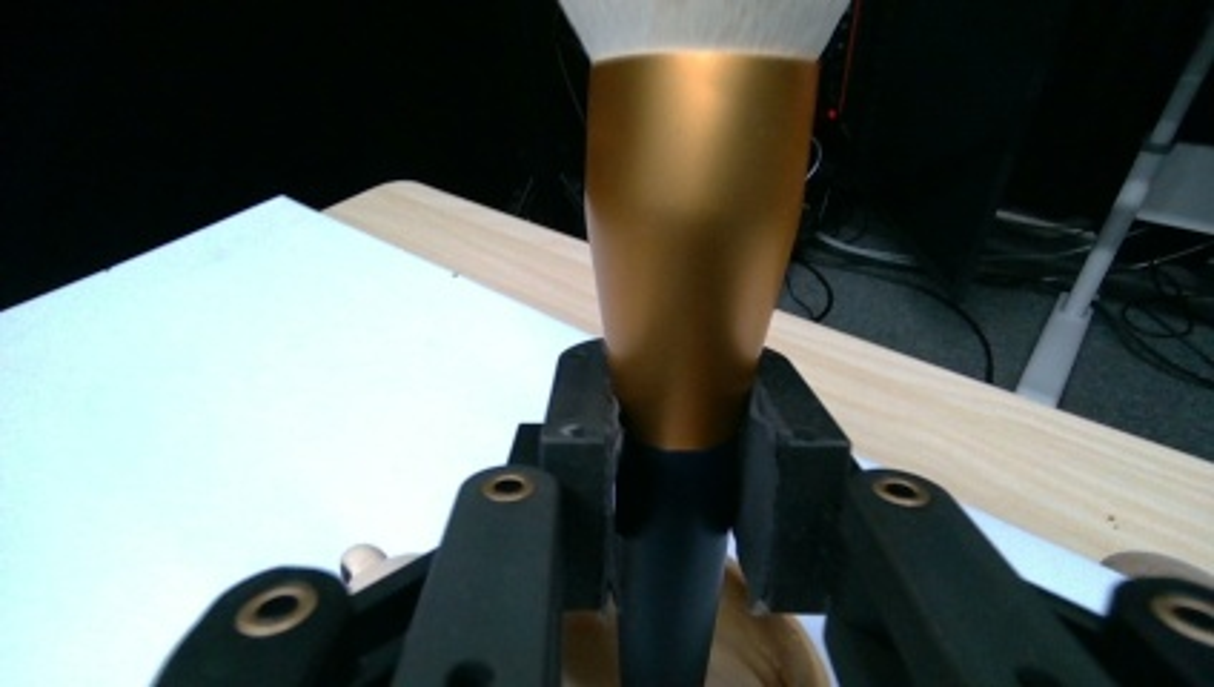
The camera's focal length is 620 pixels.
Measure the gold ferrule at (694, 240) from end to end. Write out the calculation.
Real size ≈ 4.8 cm
Opposite edges: (683, 449), (705, 51)
Apparent size = sqrt((705 - 683)^2 + (449 - 51)^2) = 399 px
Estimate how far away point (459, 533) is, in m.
0.061
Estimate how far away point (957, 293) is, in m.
1.276
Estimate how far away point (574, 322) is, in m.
0.350
